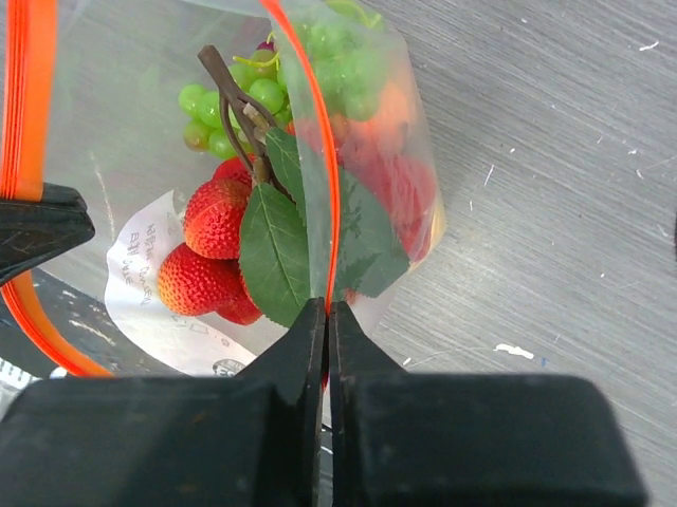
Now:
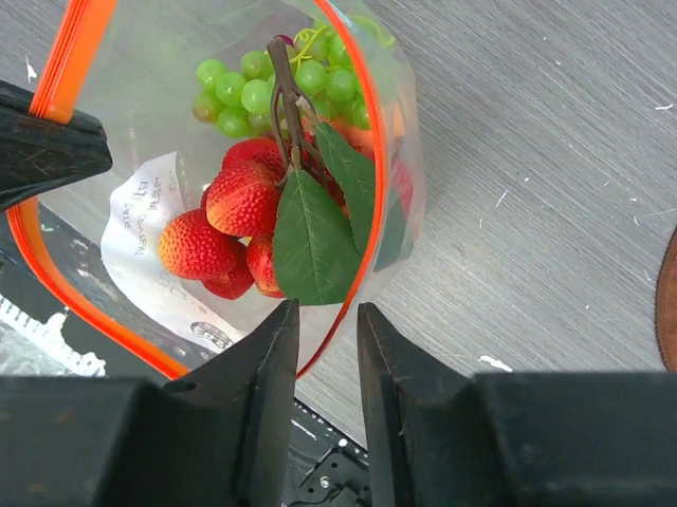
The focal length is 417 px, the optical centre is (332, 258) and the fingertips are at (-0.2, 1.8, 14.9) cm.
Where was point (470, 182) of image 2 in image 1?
[452, 164]
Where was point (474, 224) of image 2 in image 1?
[465, 207]
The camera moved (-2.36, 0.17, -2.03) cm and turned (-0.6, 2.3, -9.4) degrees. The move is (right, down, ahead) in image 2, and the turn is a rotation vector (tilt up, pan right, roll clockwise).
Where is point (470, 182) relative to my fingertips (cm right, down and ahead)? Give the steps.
In image 1: (452, 164)
Lens distortion: small
With the camera's turn undone = (452, 164) rotated by (0.6, -2.3, 9.4) degrees = (448, 180)
Shift in x = 448 − 470 = -22 px
Pixels from centre = 448 − 332 = 116 px
Depth = (focal length × move right − pixels from centre × move ahead) / shift = (417 × (-2.36) − 116 × (-2.03)) / (-22) = (-984.12 − (-235.48)) / (-22) = -748.64 / (-22) = 34.0 cm
Right of the camera = (x − centre x) × depth / focal length = (470 − 332) × 34.0 / 417 = 11.3 cm
Down from the camera = (y − centre y) × depth / focal length = (182 − 258) × 34.0 / 417 = -6.2 cm
Offset = (right, down, depth) − fingertips = (11.3, -6.2, 34.0) − (-0.2, 1.8, 14.9) = (11.5, -8.0, 19.1) cm
Between the fingers? no
